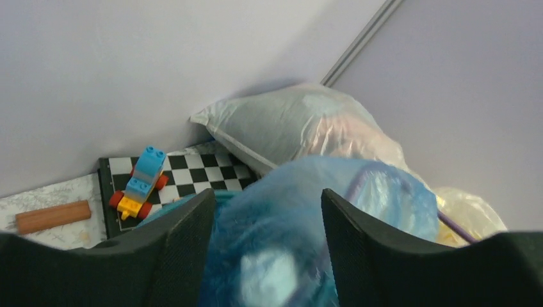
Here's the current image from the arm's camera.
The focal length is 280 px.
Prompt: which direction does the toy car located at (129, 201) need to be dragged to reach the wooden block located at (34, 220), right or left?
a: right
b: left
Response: b: left

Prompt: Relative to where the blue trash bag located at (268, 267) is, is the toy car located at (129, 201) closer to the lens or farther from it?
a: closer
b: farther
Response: b: farther

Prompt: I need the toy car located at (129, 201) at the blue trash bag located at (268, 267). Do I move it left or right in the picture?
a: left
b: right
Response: b: right

